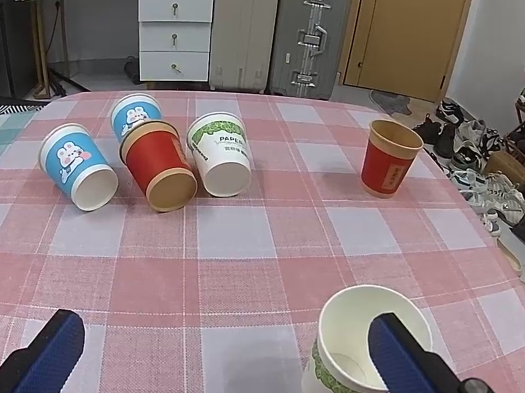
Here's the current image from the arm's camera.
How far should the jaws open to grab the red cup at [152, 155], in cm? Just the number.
5.9
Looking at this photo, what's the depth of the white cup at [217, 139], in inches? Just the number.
14.9
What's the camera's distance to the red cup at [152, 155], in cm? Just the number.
35.0
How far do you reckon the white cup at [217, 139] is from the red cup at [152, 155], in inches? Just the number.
3.0
